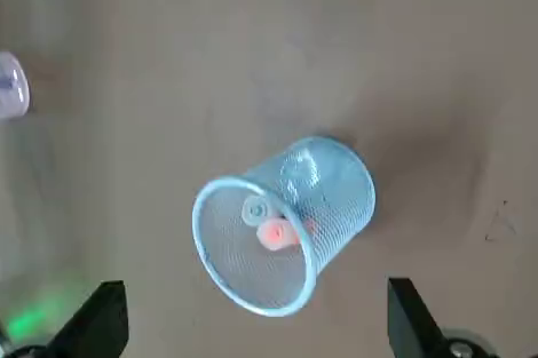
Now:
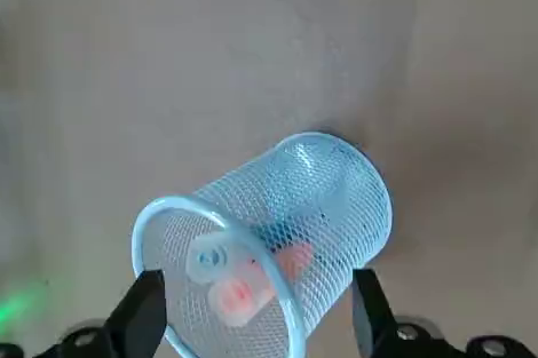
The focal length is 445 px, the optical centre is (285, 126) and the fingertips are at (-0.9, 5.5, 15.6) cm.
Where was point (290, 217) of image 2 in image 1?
[300, 200]
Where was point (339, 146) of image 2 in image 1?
[335, 146]
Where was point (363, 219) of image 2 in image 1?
[354, 199]
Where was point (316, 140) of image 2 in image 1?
[318, 142]
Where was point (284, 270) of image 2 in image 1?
[304, 225]
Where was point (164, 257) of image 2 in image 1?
[216, 224]
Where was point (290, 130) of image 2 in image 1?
[295, 136]
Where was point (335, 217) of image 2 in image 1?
[333, 200]
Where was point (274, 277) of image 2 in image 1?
[298, 227]
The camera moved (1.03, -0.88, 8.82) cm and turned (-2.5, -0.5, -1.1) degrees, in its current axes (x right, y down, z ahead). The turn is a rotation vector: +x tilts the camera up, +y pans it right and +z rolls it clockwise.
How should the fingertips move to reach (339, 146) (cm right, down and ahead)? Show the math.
Match in image 1: (335, 146)
Lens distortion: small
Corrected for the turn = (335, 146) rotated by (2.5, 0.5, 1.1) degrees = (339, 128)
Shift in y = 128 − 146 = -18 px
Pixels from centre = 128 − 126 = 2 px
Depth = (focal length × move down − pixels from centre × move ahead) / shift = (445 × (-0.88) − 2 × 8.82) / (-18) = (-391.6 − 17.64) / (-18) = -409.24 / (-18) = 22.7 cm
Right of the camera = (x − centre x) × depth / focal length = (339 − 285) × 22.7 / 445 = 2.8 cm
Down from the camera = (y − centre y) × depth / focal length = (146 − 126) × 22.7 / 445 = 1.0 cm
From the fingertips = (right, down, depth) − fingertips = (2.8, 1.0, 22.7) − (-0.9, 5.5, 15.6) = (3.7, -4.5, 7.1) cm
Is that point where the fingertips would close? no
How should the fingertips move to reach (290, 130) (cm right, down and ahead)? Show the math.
Match in image 1: (295, 136)
Lens distortion: small
Corrected for the turn = (295, 136) rotated by (2.5, 0.5, 1.1) degrees = (299, 117)
Shift in y = 117 − 130 = -13 px
Pixels from centre = 117 − 126 = -9 px
Depth = (focal length × move down − pixels from centre × move ahead) / shift = (445 × (-0.88) − (-9) × 8.82) / (-13) = (-391.6 − (-79.38)) / (-13) = -312.22 / (-13) = 24.0 cm
Right of the camera = (x − centre x) × depth / focal length = (290 − 285) × 24.0 / 445 = 0.3 cm
Down from the camera = (y − centre y) × depth / focal length = (130 − 126) × 24.0 / 445 = 0.2 cm
From the fingertips = (right, down, depth) − fingertips = (0.3, 0.2, 24.0) − (-0.9, 5.5, 15.6) = (1.2, -5.3, 8.4) cm
Is that point where the fingertips would close? no
